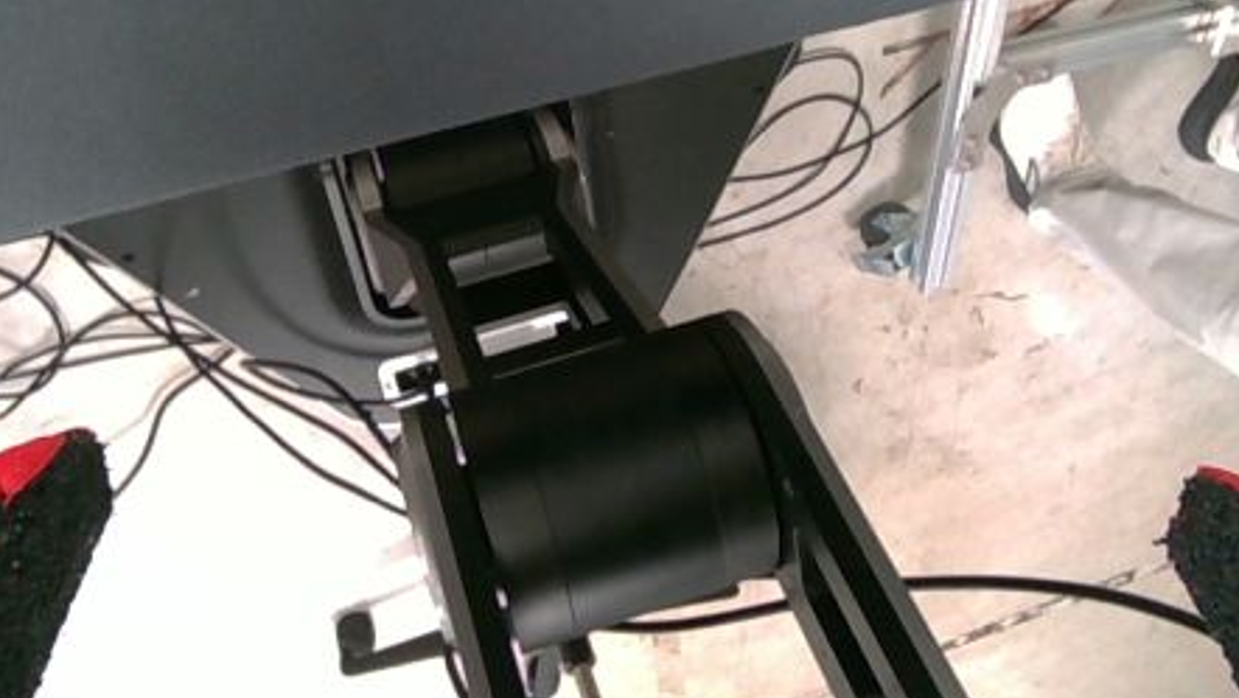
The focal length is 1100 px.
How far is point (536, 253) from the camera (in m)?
0.757
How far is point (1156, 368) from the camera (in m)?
1.771
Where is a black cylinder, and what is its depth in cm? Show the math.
Location: (615, 458)
Edges: (487, 523), (758, 441)
Size in pixels = sqrt((758 - 487)**2 + (523 - 441)**2) = 283 px
Real size ~ 11.8 cm
Depth = focal length * real size / size in pixels = 1100 * 11.8 / 283 = 45.9 cm
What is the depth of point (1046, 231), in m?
1.306
